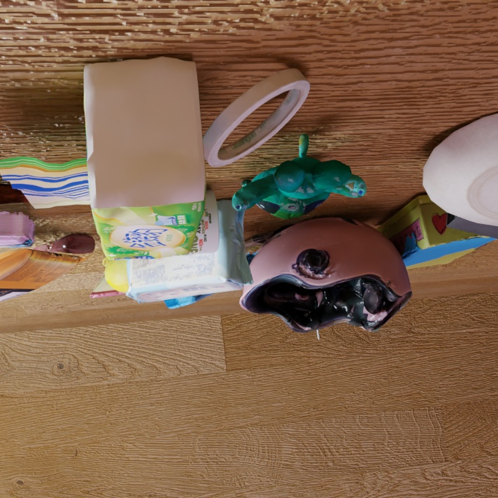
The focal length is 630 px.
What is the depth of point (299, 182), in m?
0.597
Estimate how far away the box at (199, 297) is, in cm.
114.9
